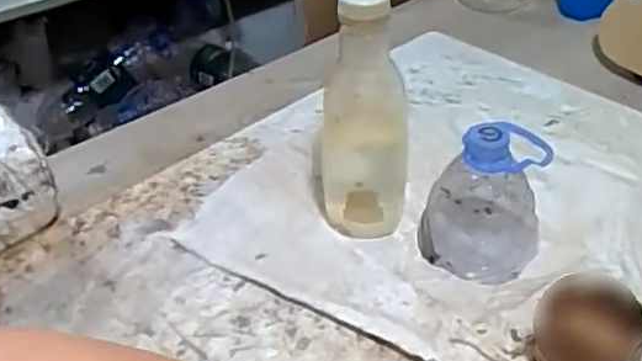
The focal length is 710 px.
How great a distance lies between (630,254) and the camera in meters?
0.593

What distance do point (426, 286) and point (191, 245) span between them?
0.216 meters

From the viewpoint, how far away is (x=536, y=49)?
94.2 centimetres

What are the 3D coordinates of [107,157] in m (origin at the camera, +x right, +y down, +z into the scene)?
(-0.237, -0.027, 0.803)

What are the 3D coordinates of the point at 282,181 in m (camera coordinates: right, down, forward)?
(-0.038, 0.001, 0.731)

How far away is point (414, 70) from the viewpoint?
88.4 cm

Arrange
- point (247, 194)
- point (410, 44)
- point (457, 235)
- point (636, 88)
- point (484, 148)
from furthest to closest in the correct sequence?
point (410, 44)
point (636, 88)
point (247, 194)
point (457, 235)
point (484, 148)

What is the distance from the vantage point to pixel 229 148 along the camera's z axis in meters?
0.788

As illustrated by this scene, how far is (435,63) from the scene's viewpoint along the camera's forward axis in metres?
0.888

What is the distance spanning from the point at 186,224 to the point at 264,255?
9.1 centimetres

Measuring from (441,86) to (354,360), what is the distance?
0.405 m

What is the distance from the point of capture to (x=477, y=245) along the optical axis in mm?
631

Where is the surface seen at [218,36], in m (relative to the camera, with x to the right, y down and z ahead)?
(-0.273, -0.388, 1.903)

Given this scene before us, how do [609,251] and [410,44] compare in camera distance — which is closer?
[609,251]

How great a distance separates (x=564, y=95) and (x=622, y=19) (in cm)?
12.8

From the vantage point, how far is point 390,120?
60.3 centimetres

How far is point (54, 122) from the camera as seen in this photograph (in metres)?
1.769

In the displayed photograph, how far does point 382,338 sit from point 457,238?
13.5 cm

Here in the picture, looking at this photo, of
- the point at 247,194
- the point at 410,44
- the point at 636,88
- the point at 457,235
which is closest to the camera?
the point at 457,235

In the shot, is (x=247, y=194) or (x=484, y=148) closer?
(x=484, y=148)

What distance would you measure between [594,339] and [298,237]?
28.0 cm

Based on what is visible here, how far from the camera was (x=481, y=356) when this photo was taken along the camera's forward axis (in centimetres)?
53.3
